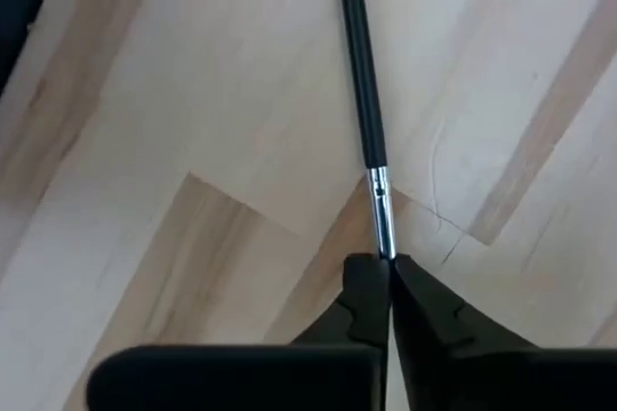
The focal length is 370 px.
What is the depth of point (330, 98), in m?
0.088
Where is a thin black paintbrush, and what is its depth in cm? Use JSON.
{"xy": [359, 18], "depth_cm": 8.4}
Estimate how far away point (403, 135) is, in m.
0.090
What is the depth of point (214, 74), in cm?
8.7
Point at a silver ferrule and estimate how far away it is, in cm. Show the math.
Position in the image: (379, 183)
Edge pixels: (377, 168), (390, 260)
Apparent size = sqrt((390 - 377)^2 + (260 - 168)^2) = 93 px
True size: about 2.4 cm
Depth = focal length * true size / apparent size = 370 * 2.4 / 93 = 9.5 cm
